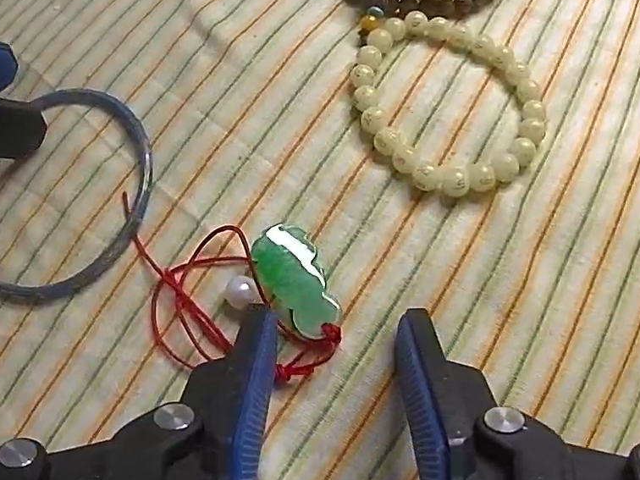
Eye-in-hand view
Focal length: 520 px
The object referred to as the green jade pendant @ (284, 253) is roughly 31mm long.
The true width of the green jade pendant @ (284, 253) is 15mm.
